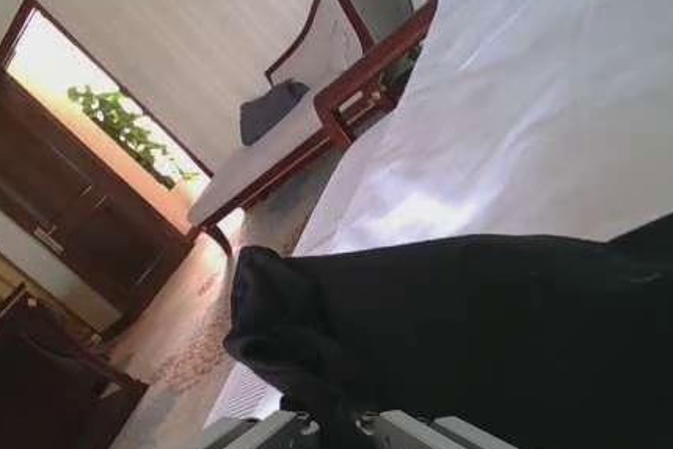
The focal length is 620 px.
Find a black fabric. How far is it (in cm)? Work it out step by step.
Position in the image: (264, 110)
Endpoints: (240, 130), (298, 81)
Size in the image = √((298 - 240)² + (130 - 81)²) = 76 px
Real size ≈ 44.8 cm
Depth = focal length × real size / size in the image = 620 × 44.8 / 76 = 365.5 cm
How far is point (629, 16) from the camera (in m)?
0.42
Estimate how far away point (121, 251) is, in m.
4.71
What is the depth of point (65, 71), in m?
4.42
